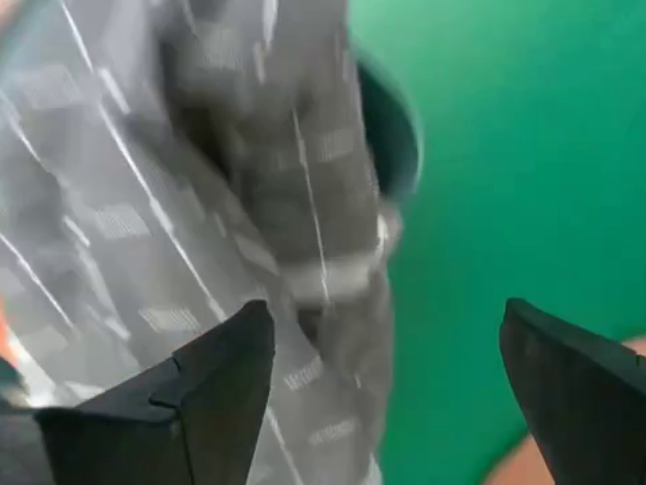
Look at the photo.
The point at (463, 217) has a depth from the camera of 0.354 meters.
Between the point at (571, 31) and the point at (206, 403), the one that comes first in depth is the point at (206, 403).
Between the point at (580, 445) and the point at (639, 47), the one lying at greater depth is the point at (639, 47).
